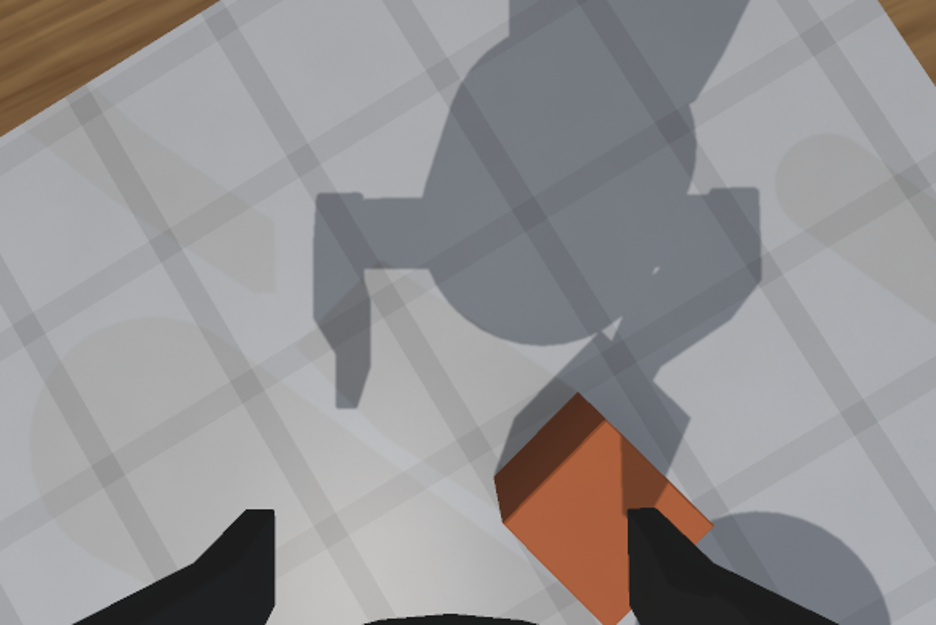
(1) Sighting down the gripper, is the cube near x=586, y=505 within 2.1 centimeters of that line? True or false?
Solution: False
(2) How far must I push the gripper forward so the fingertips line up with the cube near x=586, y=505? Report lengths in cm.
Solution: 2.5 centimeters
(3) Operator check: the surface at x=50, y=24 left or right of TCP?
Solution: Left
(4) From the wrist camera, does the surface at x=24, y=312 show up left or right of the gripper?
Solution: Left
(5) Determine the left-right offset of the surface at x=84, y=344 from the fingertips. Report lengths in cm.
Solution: 13.2 centimeters to the left
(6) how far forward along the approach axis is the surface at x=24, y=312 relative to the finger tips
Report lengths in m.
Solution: 0.070 meters
